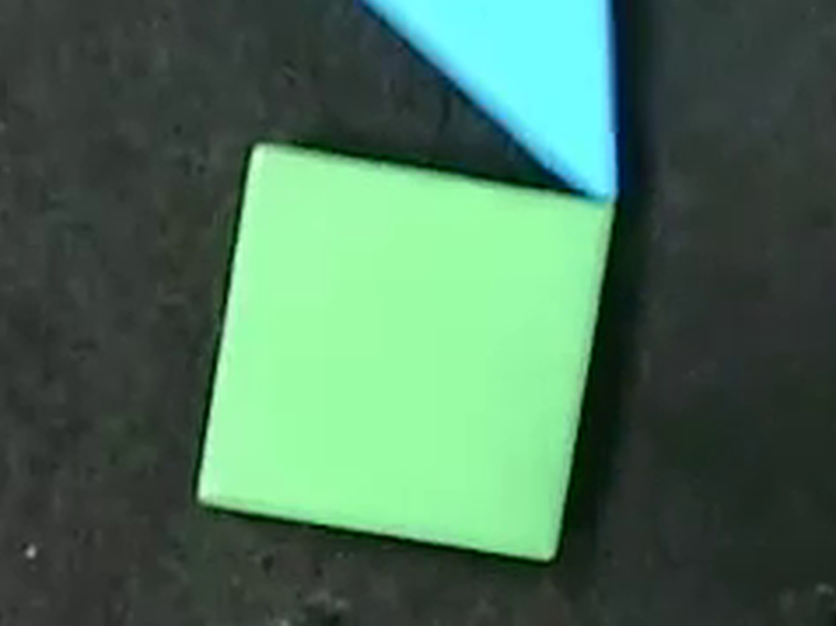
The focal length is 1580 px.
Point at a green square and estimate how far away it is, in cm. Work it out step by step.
Pixel: (411, 309)
Endpoints: (374, 530), (434, 172)
Span in pixels = sqrt((434 - 374)**2 + (530 - 172)**2) = 363 px
Real span ~ 3.5 cm
Depth = focal length * real span / span in pixels = 1580 * 3.5 / 363 = 15.2 cm
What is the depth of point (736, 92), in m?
0.16
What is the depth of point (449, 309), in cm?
15.3
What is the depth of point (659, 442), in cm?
16.3
